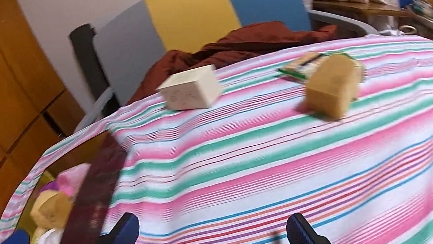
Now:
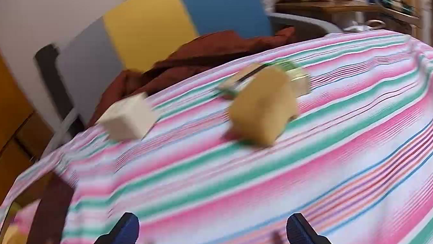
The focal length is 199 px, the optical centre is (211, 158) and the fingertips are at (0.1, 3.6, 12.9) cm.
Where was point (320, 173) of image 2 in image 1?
[382, 143]
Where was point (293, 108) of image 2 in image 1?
[355, 91]
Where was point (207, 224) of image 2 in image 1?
[293, 180]
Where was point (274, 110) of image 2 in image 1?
[345, 88]
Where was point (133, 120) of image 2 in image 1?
[202, 88]
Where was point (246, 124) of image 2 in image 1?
[324, 97]
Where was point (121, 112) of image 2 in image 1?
[189, 80]
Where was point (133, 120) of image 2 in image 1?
[202, 89]
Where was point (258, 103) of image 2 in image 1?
[333, 80]
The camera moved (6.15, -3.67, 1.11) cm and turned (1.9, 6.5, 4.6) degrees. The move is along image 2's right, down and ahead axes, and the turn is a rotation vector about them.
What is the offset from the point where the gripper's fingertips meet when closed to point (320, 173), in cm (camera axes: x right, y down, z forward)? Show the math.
Same point in image 1: (382, 143)
Lens distortion: too large to triangulate
Depth by eye ≈ 15.5 cm
Right of the camera ≈ 9.5 cm
Down from the camera ≈ 1.3 cm
From the fingertips = (right, down, depth) - fingertips = (9.5, 1.3, 15.5) - (0.1, 3.6, 12.9) = (9.4, -2.3, 2.6) cm
Would the fingertips close on that exact spot? no
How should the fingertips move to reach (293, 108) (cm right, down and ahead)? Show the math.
Same point in image 1: (355, 91)
Lens distortion: too large to triangulate
Depth by eye ≈ 20.3 cm
Right of the camera ≈ 9.1 cm
Down from the camera ≈ -5.6 cm
From the fingertips = (right, down, depth) - fingertips = (9.1, -5.6, 20.3) - (0.1, 3.6, 12.9) = (9.0, -9.2, 7.4) cm
Would the fingertips close on that exact spot? no
